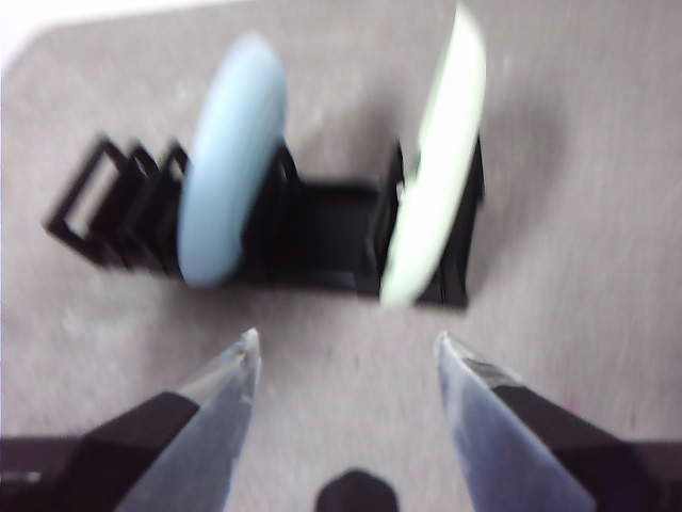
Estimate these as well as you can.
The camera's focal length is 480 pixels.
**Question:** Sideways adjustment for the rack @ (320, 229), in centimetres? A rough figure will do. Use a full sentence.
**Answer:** Measured left/right from the fingertips, the rack @ (320, 229) sits 3 centimetres to the left.

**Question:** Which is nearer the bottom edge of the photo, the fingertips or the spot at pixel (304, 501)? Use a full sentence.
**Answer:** The spot at pixel (304, 501) is closer to the bottom edge than the fingertips.

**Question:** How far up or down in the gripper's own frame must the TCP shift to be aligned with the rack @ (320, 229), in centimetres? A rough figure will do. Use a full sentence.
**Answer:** The up/down offset of the rack @ (320, 229) from the tool axis, in the gripper frame, is 7 centimetres down.

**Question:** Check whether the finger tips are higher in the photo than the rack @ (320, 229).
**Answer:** No.

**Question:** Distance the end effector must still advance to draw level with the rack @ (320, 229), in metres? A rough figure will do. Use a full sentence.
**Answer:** The along-axis distance from the fingertips to the rack @ (320, 229) works out to 0.33 metres.

